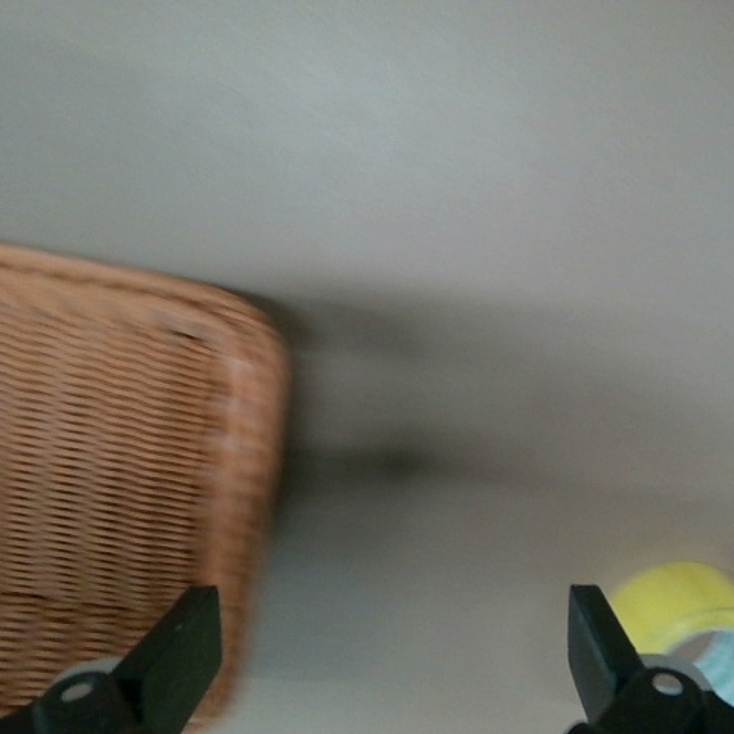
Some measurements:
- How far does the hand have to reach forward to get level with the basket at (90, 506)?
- It's 174 millimetres.
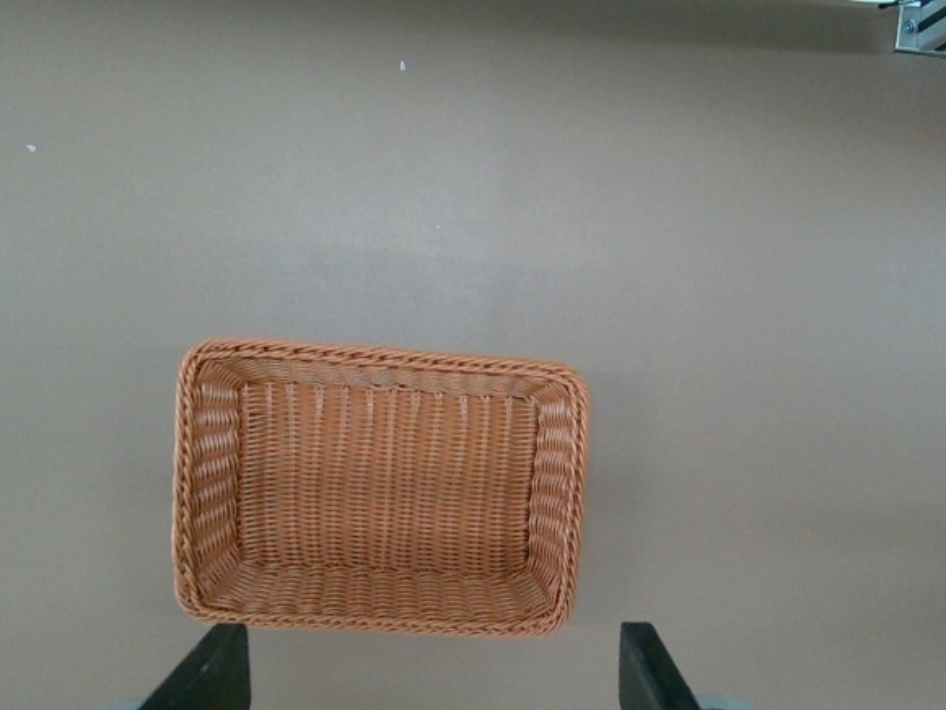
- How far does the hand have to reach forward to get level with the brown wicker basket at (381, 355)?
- It's 371 millimetres.
